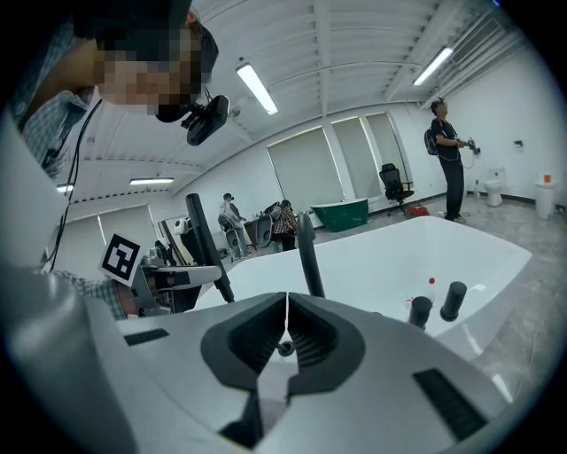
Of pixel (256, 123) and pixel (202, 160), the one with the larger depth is pixel (202, 160).
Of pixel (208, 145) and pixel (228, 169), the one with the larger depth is pixel (228, 169).
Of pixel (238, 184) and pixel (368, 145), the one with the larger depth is pixel (238, 184).
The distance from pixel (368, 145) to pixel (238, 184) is 3.63 m.
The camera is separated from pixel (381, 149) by 2.66 m.
